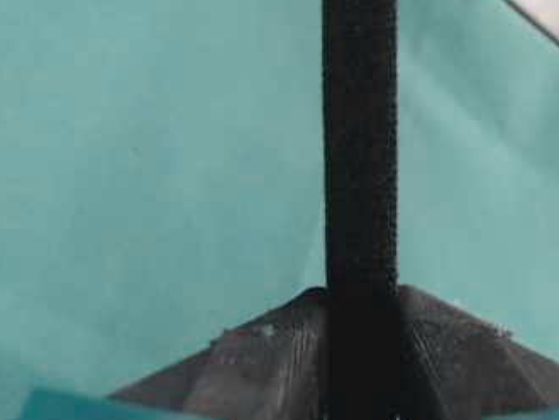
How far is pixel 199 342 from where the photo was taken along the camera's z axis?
0.381 meters

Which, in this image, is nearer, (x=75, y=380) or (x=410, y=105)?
(x=75, y=380)

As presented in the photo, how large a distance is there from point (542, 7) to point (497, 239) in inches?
10.05

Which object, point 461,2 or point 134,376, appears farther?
point 461,2

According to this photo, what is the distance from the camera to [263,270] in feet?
1.376

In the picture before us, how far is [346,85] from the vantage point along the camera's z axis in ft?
0.470

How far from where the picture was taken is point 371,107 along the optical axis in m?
0.143

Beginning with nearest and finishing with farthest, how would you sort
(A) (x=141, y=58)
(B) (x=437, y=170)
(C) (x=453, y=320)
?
1. (C) (x=453, y=320)
2. (A) (x=141, y=58)
3. (B) (x=437, y=170)

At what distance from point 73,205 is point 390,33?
10.06 inches

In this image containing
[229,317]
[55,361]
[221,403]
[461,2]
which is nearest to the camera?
[221,403]

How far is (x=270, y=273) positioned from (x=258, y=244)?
13 millimetres

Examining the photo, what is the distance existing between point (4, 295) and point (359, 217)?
225 mm

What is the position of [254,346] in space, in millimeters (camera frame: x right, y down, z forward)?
(-3, 15, 116)

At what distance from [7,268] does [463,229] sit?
0.776 ft

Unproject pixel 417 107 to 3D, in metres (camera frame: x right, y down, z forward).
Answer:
(0.069, -0.051, 0.541)

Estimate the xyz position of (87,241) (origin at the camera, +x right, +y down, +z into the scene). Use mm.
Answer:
(-67, 11, 377)

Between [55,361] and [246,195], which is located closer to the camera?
[55,361]

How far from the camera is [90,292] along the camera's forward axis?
1.203 feet

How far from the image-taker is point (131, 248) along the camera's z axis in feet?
1.271

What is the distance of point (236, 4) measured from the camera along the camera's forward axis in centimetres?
49.9

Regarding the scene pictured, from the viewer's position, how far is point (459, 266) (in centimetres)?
49.5

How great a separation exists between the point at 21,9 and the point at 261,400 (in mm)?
346

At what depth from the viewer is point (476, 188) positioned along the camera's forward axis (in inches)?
21.04
